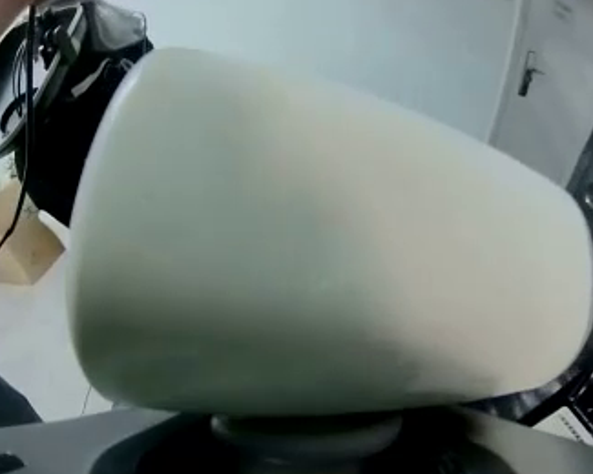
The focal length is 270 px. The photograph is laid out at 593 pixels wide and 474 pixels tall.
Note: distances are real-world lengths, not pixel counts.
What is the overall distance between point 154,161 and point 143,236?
14 mm

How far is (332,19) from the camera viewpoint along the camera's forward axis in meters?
1.405

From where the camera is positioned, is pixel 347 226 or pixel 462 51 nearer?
pixel 347 226

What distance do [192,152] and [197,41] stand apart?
6.219 ft

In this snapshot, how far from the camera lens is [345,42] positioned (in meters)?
1.472

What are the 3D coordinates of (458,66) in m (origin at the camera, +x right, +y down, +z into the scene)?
(1.045, -1.148, 1.507)

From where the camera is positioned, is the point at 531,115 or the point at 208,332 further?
the point at 531,115

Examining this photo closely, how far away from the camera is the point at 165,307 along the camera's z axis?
1.94 inches

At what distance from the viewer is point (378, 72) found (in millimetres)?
1554

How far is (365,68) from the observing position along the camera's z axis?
1544mm

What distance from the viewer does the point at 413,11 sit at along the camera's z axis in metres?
1.358

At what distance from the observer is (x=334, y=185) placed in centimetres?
5.0

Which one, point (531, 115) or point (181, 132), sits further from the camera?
point (531, 115)

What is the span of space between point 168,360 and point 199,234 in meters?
0.028

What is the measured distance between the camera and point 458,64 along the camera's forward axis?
1500 mm

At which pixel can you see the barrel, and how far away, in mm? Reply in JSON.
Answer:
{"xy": [316, 241], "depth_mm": 50}

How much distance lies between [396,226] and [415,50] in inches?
78.02

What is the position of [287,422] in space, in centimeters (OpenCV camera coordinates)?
(-0.3, 5.0, 6.6)
